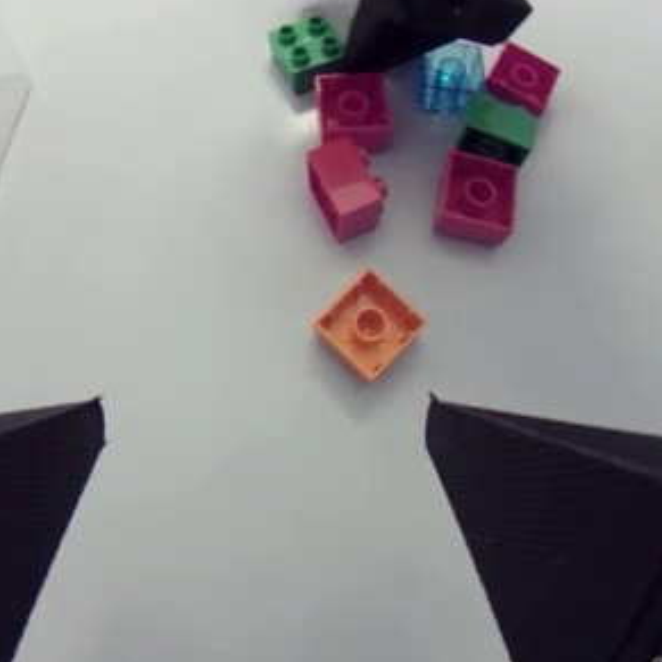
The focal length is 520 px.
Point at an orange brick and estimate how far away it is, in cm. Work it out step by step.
Pixel: (367, 328)
Opposite edges: (340, 355), (400, 296)
Size in the image = √((400 - 340)² + (355 - 296)²) = 84 px
Actual size ≈ 3.3 cm
Distance = focal length × actual size / size in the image = 520 × 3.3 / 84 = 20.4 cm
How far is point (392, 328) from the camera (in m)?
0.20
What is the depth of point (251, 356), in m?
0.21
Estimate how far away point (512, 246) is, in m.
0.21
